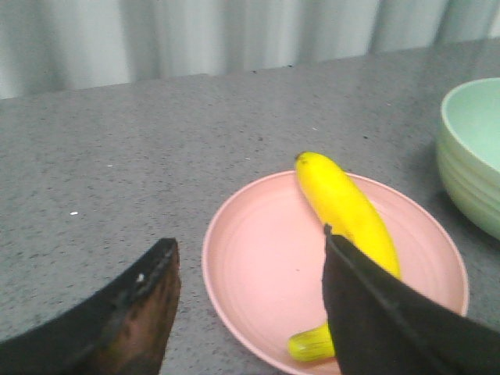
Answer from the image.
[request] which way sideways does the green bowl at (x=467, y=99) need to go in the picture to line up with the gripper?
[reply] left
[request] Would the banana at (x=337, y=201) need to be nudged right or left to be horizontally centred in the image?
[reply] left
[request] quick one: in the image, would the banana go down or up to get to the green bowl at (x=467, y=99)?
[reply] up
